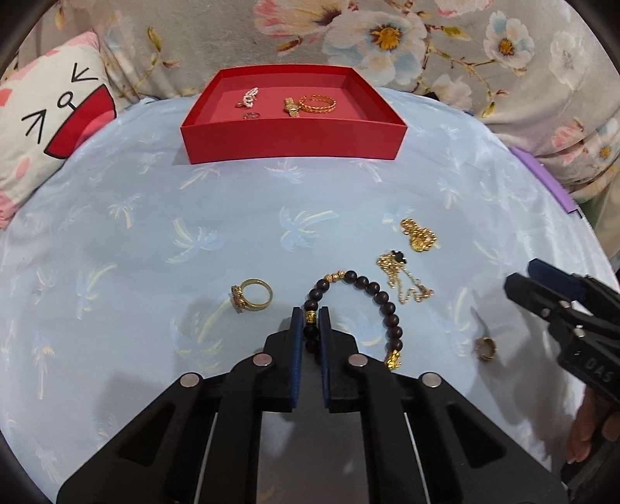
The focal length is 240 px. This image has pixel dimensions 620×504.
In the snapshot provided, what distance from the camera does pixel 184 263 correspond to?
146 millimetres

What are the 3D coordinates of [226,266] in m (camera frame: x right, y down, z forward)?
(-0.054, 0.009, 0.148)

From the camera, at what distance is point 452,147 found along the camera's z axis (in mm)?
311

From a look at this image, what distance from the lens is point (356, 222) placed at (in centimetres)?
18.4

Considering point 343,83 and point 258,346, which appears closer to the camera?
point 258,346

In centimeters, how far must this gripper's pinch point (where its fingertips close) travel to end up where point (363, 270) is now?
4.9

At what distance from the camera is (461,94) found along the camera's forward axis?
402mm

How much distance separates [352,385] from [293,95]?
0.41 metres

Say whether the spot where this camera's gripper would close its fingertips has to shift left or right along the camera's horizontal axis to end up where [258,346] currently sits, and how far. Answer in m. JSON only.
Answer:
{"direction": "left", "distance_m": 0.027}

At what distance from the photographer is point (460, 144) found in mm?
325

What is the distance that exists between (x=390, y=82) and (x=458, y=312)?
1.688 ft

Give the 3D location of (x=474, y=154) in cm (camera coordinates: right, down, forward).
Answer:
(29.2, -17.2, 32.3)

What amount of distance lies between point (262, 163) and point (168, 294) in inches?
6.23

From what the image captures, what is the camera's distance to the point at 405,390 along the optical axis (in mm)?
67

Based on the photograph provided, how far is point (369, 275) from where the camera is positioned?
0.503 ft

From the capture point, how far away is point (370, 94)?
288 mm

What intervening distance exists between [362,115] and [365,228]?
23.4 centimetres

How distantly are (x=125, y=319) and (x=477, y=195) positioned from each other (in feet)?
1.21

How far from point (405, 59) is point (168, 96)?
0.54 metres

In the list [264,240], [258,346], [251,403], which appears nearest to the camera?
[251,403]

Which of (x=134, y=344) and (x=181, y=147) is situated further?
(x=181, y=147)

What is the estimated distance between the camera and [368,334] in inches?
5.01

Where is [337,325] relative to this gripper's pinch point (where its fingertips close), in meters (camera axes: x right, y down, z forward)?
(0.016, 0.007, -0.001)

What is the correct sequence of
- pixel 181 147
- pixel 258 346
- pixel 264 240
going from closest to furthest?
pixel 258 346 → pixel 264 240 → pixel 181 147

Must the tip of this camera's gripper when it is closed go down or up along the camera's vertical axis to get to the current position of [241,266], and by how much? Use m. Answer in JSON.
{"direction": "up", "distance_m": 0.025}

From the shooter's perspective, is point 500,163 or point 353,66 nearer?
point 500,163

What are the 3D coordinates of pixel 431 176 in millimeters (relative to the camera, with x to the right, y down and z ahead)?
(143, -88, 246)
